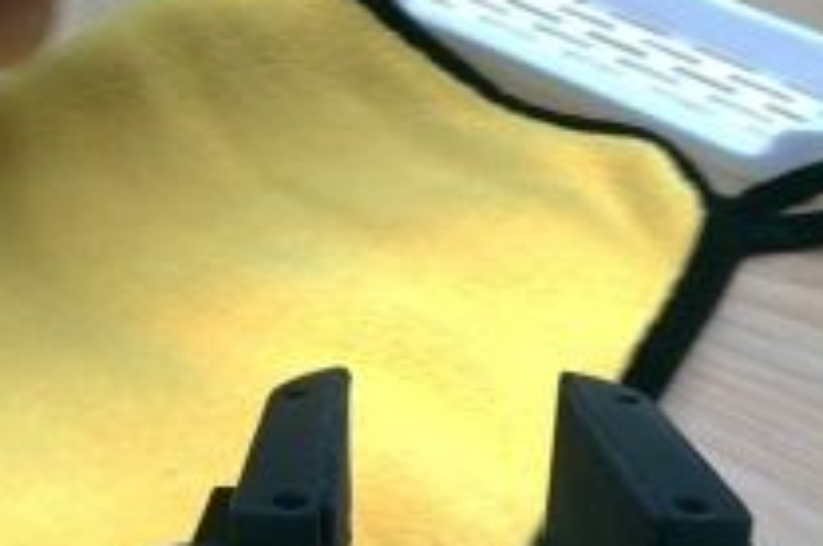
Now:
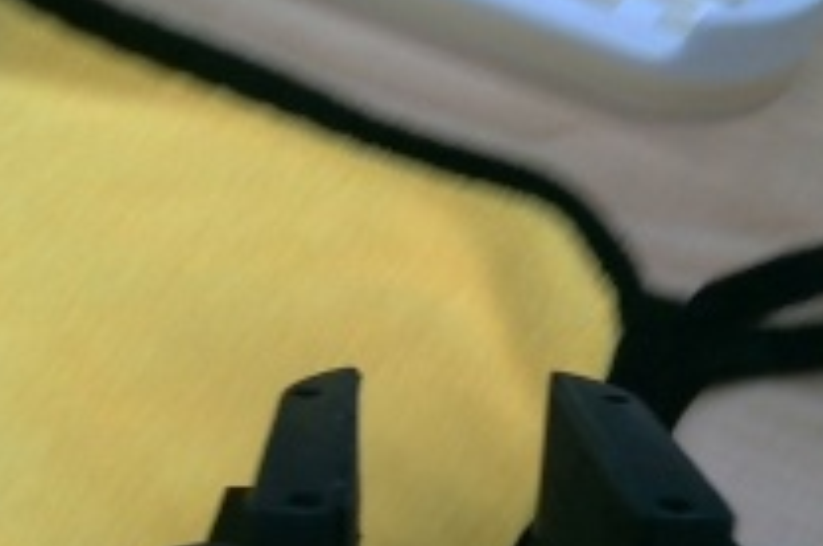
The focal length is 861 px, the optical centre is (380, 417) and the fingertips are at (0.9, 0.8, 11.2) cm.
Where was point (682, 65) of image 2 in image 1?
[766, 158]
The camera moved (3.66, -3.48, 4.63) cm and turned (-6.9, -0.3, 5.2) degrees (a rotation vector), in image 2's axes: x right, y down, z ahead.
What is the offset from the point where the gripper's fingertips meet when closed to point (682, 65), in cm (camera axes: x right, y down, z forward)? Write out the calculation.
In image 1: (766, 158)
Lens distortion: small
With the camera's turn undone = (766, 158) rotated by (6.9, 0.3, -5.2) degrees = (759, 3)
Parallax in x = 759 - 682 = 77 px
Pixels from centre = 759 - 380 = 379 px
Depth = (focal length * move right - pixels from centre * move ahead) / parallax = (861 * 3.66 - 379 * 4.63) / 77 = (3151.26 - 1754.77) / 77 = 1396.49 / 77 = 18.1 cm
Right of the camera = (x - centre x) * depth / focal length = (682 - 380) * 18.1 / 861 = 6.3 cm
Down from the camera = (y - centre y) * depth / focal length = (65 - 417) * 18.1 / 861 = -7.4 cm
Offset = (right, down, depth) - fingertips = (6.3, -7.4, 18.1) - (0.9, 0.8, 11.2) = (5.4, -8.2, 6.9) cm
Would the fingertips close on that exact spot? no
